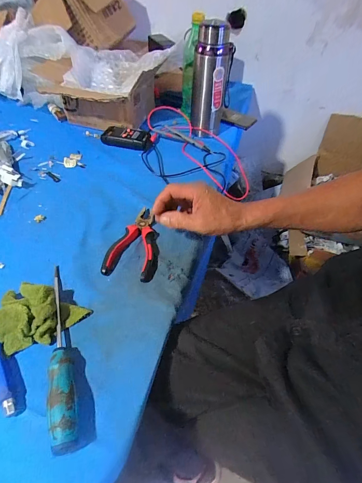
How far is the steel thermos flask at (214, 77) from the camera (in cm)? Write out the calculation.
Edge pixels: (220, 19), (200, 136)
Actual size across the view ~ 27.9 cm
Size in pixels = sqrt((220 - 200)**2 + (136 - 19)**2) = 119 px
Focal length ~ 290 px
Depth = focal length * actual size / size in pixels = 290 * 27.9 / 119 = 68.0 cm
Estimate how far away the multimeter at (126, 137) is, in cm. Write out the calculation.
Edge pixels: (100, 135), (152, 142)
Actual size across the view ~ 12.7 cm
Size in pixels = sqrt((152 - 100)**2 + (142 - 135)**2) = 52 px
Depth = focal length * actual size / size in pixels = 290 * 12.7 / 52 = 70.8 cm
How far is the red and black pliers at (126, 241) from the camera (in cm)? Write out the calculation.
Edge pixels: (144, 208), (144, 282)
Actual size across the view ~ 12.4 cm
Size in pixels = 282 - 208 = 74 px
Depth = focal length * actual size / size in pixels = 290 * 12.4 / 74 = 48.6 cm
